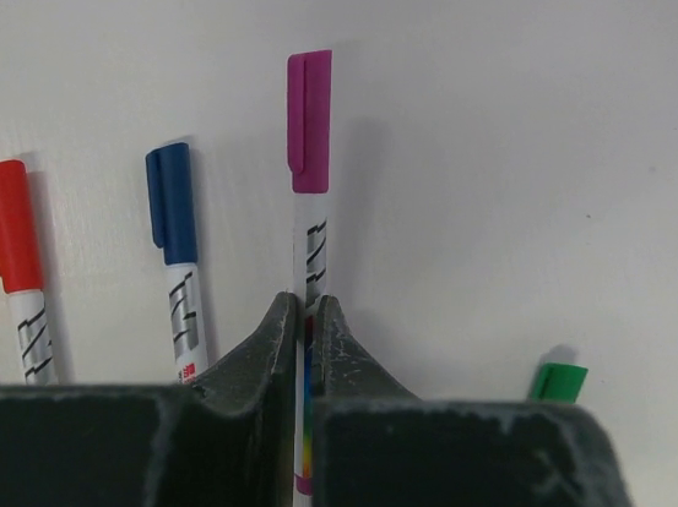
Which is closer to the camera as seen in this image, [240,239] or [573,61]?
[240,239]

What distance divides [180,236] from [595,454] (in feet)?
0.472

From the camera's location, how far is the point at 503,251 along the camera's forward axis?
18.5 centimetres

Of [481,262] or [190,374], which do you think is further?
[481,262]

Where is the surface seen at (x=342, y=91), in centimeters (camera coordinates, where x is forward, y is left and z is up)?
(18.0, -0.1, 6.1)

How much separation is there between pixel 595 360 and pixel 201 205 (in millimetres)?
160

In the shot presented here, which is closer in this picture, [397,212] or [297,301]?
[297,301]

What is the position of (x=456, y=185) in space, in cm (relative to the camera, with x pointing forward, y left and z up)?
(18.4, -4.5, 2.6)

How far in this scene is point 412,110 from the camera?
184 mm

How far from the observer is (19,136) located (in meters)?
0.159

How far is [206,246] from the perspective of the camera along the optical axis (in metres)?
0.166

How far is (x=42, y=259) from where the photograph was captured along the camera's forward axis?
0.514 ft

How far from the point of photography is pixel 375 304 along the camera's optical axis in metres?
0.174

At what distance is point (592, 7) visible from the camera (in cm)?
20.3

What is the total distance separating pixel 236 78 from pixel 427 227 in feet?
0.292

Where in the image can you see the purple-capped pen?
[308,137]

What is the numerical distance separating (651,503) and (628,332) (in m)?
0.065

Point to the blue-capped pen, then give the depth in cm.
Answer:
[172,218], 15.7 cm

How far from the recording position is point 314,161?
0.426 feet
